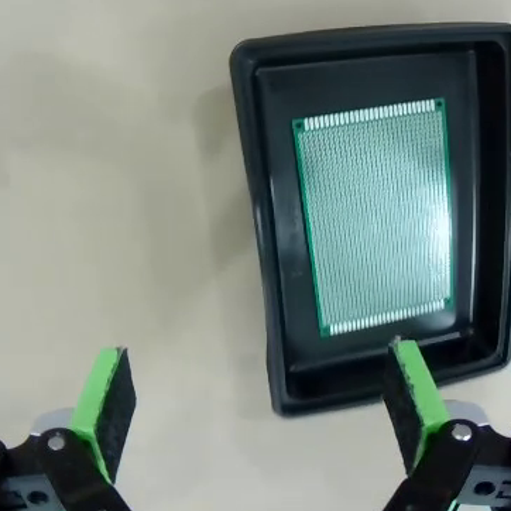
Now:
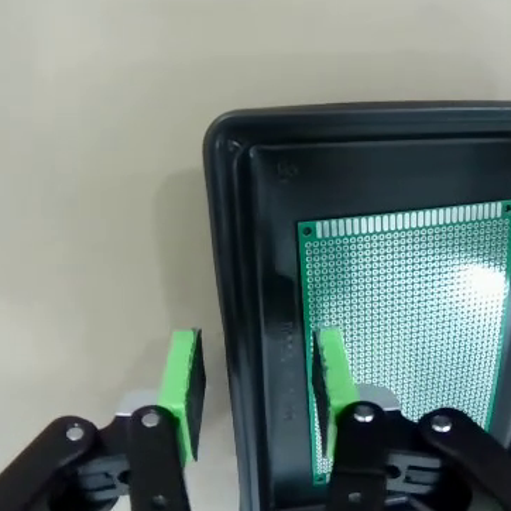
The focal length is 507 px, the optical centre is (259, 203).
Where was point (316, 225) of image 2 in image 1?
[304, 121]
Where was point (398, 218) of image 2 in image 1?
[360, 113]
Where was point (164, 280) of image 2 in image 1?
[201, 166]
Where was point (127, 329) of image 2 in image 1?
[174, 207]
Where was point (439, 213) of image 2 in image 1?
[389, 109]
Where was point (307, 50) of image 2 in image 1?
[290, 3]
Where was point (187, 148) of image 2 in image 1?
[214, 72]
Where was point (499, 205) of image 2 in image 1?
[432, 102]
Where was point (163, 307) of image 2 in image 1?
[200, 187]
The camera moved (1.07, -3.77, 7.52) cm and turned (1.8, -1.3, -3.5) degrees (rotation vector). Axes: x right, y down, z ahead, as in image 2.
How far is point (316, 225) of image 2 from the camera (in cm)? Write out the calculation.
In image 1: (304, 121)
Lens distortion: small
With the camera's turn undone = (304, 121) rotated by (-1.8, 1.3, 3.5) degrees = (320, 140)
Disparity in y = 140 - 225 = -85 px
Pixels from centre = 140 - 203 = -63 px
Depth = (focal length × move down - pixels from centre × move ahead) / disparity = (507 × (-3.77) - (-63) × 7.52) / (-85) = (-1911.39 - (-473.76)) / (-85) = -1437.63 / (-85) = 16.9 cm
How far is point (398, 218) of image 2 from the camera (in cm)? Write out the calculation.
In image 1: (360, 113)
Lens distortion: small
With the camera's turn undone = (360, 113) rotated by (-1.8, 1.3, 3.5) degrees = (376, 136)
Disparity in y = 136 - 218 = -82 px
Pixels from centre = 136 - 203 = -67 px
Depth = (focal length × move down - pixels from centre × move ahead) / disparity = (507 × (-3.77) - (-67) × 7.52) / (-82) = (-1911.39 - (-503.84)) / (-82) = -1407.55 / (-82) = 17.2 cm
